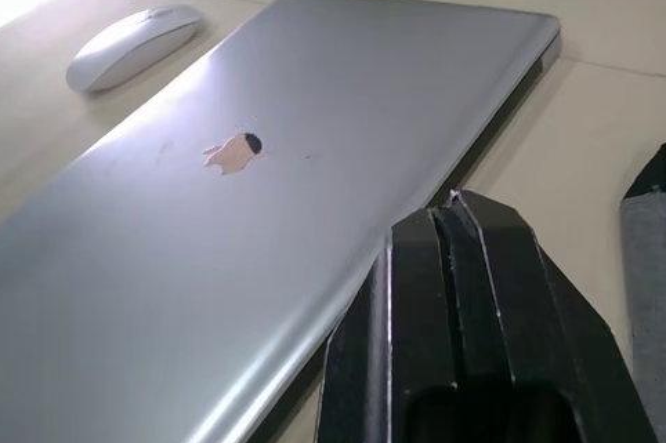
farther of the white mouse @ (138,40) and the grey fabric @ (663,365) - The white mouse.
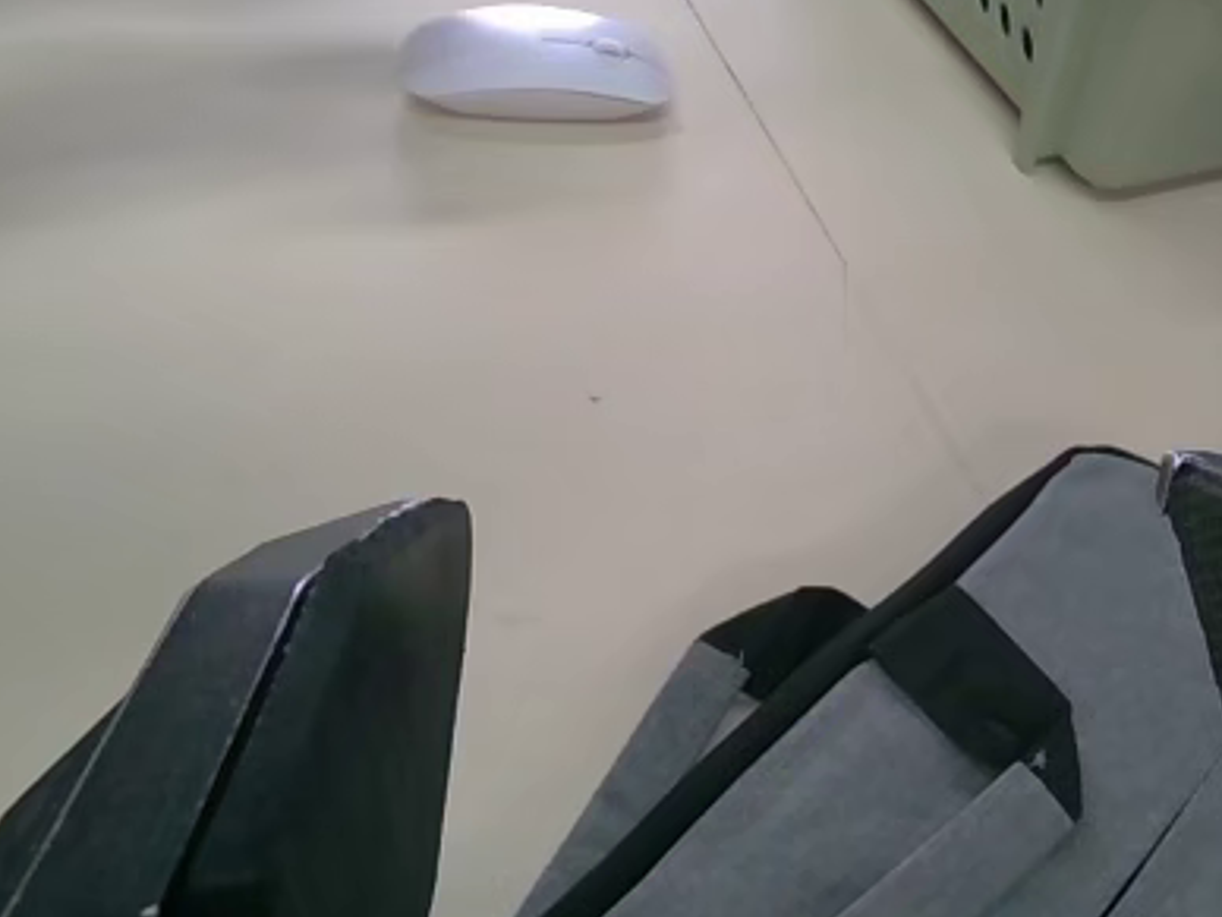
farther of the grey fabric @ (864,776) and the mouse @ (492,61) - The mouse.
